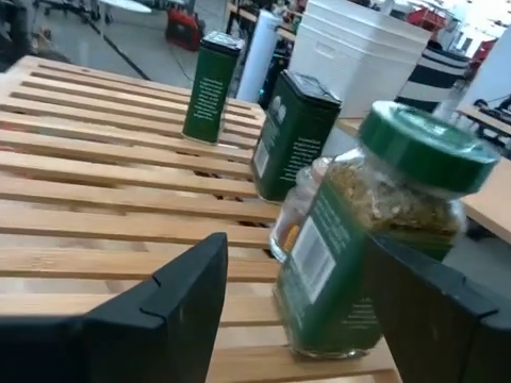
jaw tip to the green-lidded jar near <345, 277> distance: 1.3 inches
